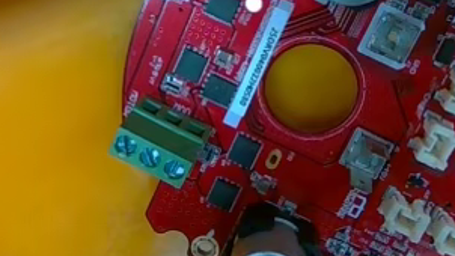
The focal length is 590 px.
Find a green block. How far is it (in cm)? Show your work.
Pixel: (158, 140)
Endpoints: (123, 122), (196, 159)
Size in pixels = sqrt((196 - 123)^2 + (159 - 122)^2) = 82 px
Physical size ≈ 1.5 cm
Distance = focal length * physical size / size in pixels = 590 * 1.5 / 82 = 10.8 cm
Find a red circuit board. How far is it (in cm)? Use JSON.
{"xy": [350, 231], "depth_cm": 12.3}
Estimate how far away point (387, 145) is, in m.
0.116
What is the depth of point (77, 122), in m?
0.125
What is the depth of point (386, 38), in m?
0.110
